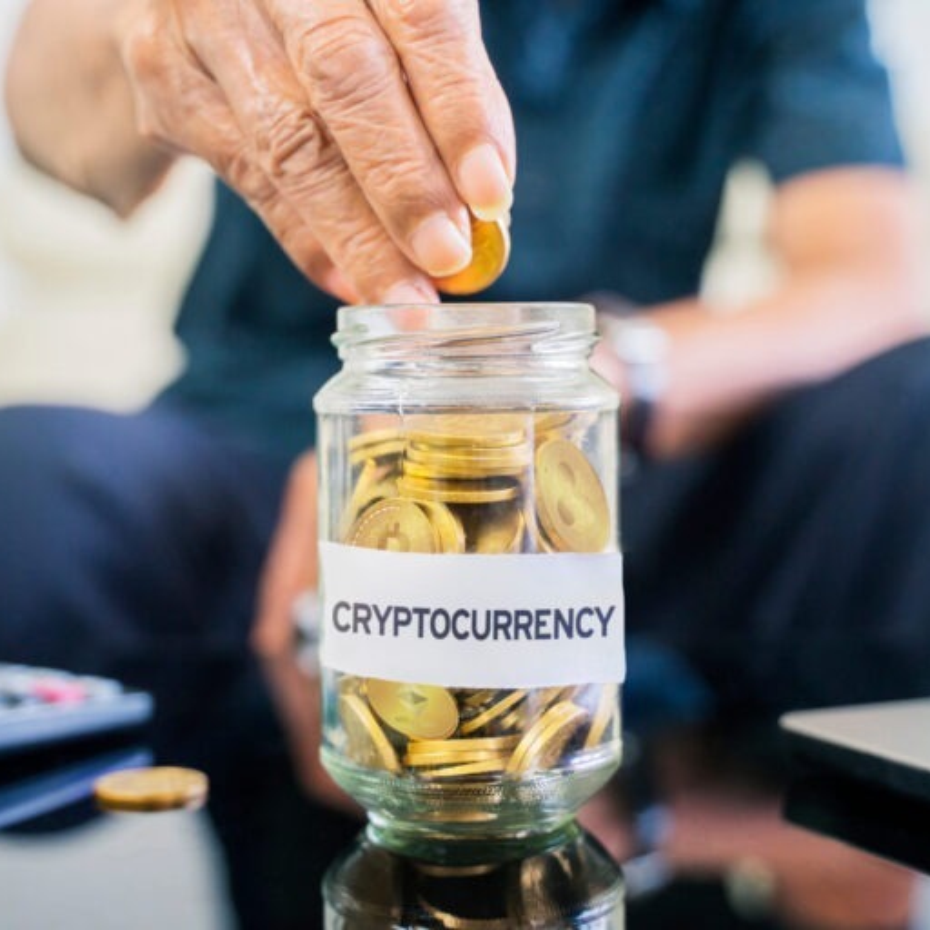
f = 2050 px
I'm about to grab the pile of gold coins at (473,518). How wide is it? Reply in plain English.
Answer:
71 millimeters wide.
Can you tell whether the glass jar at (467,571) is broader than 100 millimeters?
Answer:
no
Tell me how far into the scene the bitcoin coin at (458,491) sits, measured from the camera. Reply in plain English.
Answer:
Looks like 557 millimeters.
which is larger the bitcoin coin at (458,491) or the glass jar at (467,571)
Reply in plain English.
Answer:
The glass jar, by longest dimension.
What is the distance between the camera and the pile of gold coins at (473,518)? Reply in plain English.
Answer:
It's 559 millimeters away.
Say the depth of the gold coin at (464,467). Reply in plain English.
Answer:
That's 555 millimeters.
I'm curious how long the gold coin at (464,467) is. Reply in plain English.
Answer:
It measures roughly 34 millimeters.
